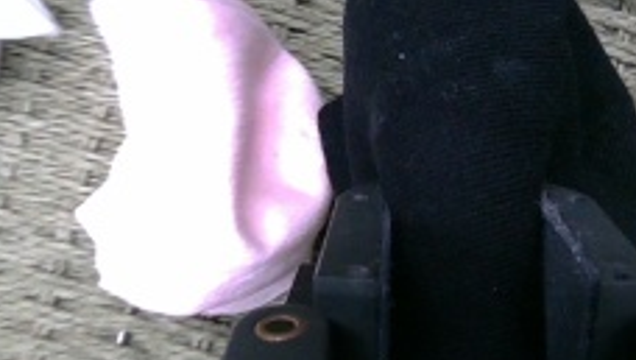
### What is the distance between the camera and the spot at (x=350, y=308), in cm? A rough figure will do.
~7cm.

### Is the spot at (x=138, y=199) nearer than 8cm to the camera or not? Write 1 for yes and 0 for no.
0

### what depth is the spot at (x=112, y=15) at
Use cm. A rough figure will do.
~14cm.

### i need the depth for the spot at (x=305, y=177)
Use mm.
~168mm.

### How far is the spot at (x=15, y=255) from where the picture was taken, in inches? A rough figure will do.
~8in.

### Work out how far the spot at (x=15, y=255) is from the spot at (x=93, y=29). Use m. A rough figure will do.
~0.08m.

